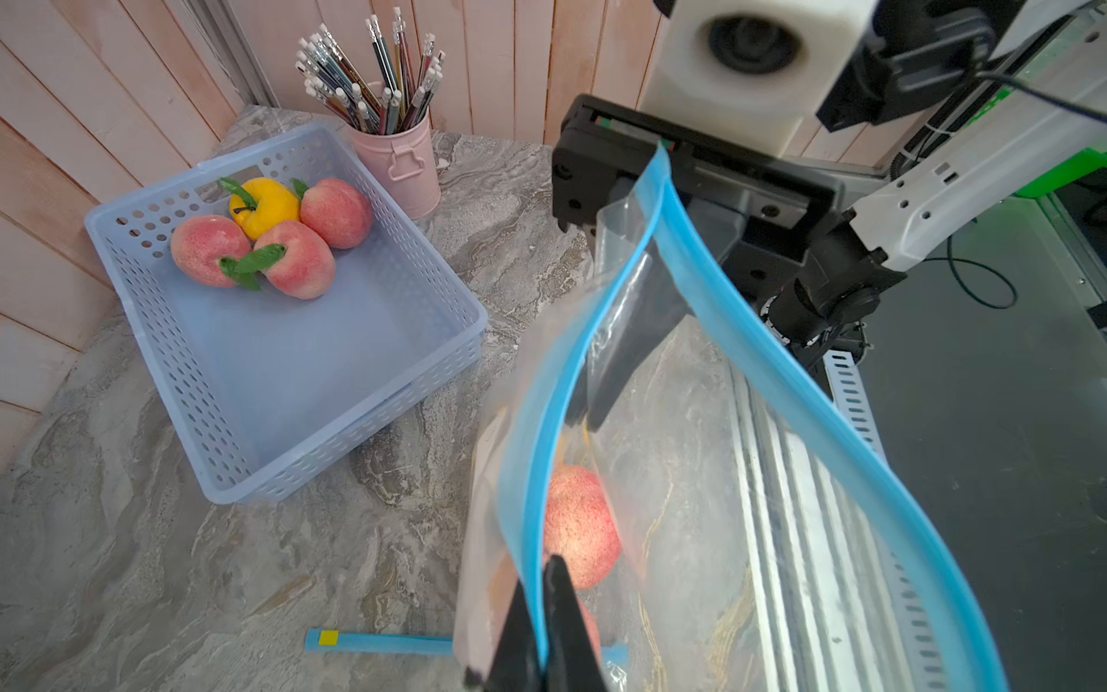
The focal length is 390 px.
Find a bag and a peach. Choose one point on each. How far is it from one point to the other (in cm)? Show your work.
Bag: at (732, 498), depth ≈ 38.4 cm
Peach: at (209, 239), depth ≈ 38.9 cm
Gap across the image ≈ 57.6 cm
Depth gap = 38.9 − 38.4 = 0.5 cm
Distance = √(gap across the image² + depth gap²) = √(57.6² + 0.5²) = 57.6 cm
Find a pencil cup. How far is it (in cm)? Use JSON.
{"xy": [398, 157], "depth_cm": 43.1}
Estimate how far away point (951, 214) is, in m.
0.31
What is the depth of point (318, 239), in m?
0.41
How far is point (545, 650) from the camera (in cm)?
6.7
